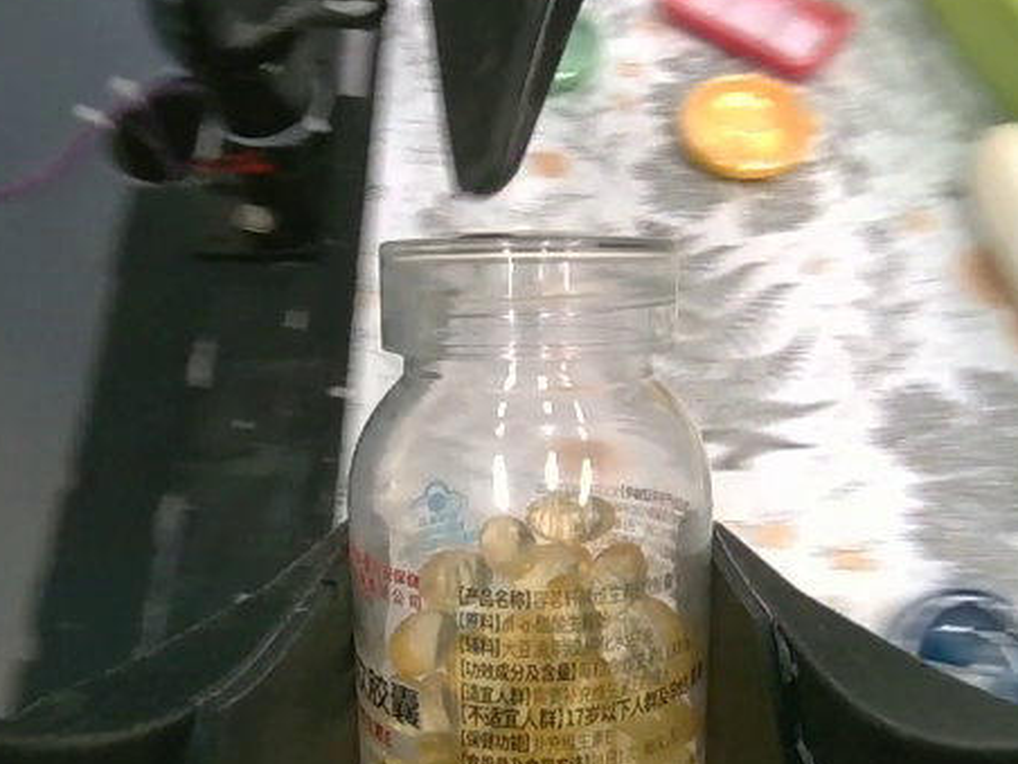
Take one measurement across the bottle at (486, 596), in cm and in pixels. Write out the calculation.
Actual size ≈ 4.5 cm
Endpoints: (354, 596), (706, 596)
Size in the image = 706 − 354 = 352 px
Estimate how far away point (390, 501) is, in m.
0.107
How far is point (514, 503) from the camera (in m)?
0.101
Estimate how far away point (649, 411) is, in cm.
10.8
